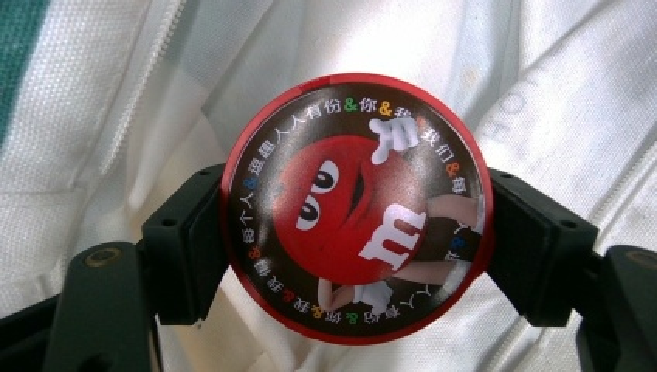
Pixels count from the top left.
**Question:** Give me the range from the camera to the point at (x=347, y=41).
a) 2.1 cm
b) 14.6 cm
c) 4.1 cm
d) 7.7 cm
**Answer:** b

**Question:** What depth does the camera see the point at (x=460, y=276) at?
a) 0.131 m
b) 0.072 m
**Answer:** b

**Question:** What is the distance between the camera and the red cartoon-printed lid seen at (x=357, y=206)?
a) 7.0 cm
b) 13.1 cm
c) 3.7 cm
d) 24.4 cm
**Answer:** a

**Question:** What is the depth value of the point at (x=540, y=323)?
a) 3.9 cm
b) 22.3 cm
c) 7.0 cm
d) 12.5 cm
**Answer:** c

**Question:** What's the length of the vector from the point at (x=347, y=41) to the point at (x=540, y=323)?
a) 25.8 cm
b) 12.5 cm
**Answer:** b

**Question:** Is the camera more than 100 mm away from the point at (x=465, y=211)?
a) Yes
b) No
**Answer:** b

